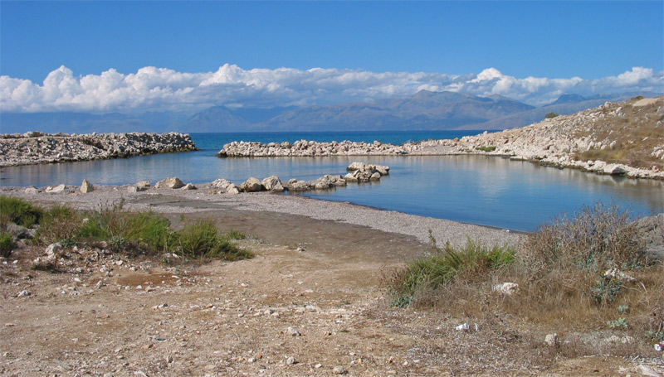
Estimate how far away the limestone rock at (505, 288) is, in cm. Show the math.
Edge pixels: (492, 287), (519, 289)
Real size ≈ 34.9 cm
Size in the image = √((519 - 492)² + (289 - 287)²) = 27 px
Focal length ≈ 490 px
Depth = focal length × real size / size in the image = 490 × 34.9 / 27 = 633.4 cm
